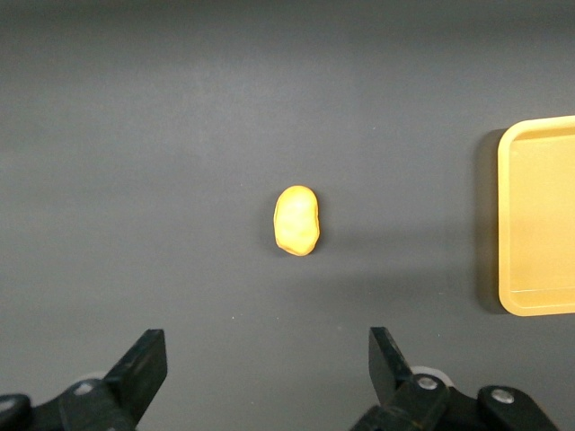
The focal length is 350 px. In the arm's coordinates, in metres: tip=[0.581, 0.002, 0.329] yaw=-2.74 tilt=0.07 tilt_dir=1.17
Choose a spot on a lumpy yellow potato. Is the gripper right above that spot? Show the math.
Lumpy yellow potato: at (296, 222)
Where the gripper would land: (292, 238)
Error right in the picture: about 0.005 m
Error up in the picture: about 0.021 m
Picture right, in the arm's axes = (cos(yaw), sin(yaw)) = (cos(-2.74), sin(-2.74)) = (-0.920, -0.391)
Picture up, in the arm's axes = (-sin(yaw), cos(yaw)) = (0.391, -0.920)
Move = error right * picture right + error up * picture up = 0.005 * (-0.920, -0.391) + 0.021 * (0.391, -0.920) = (0.004, -0.021) m
Target = tip + move = (0.581, 0.002) + (0.004, -0.021) = (0.585, -0.019) m
Length of the move = sqrt(0.004^2 + (-0.021)^2) = 0.021 m
Lined up (within 0.02 m)? 0.021 >= 0.02, so no
